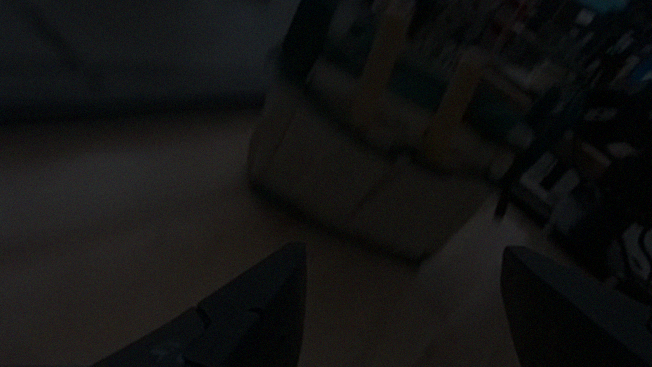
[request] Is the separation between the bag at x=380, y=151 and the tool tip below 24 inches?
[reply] Yes.
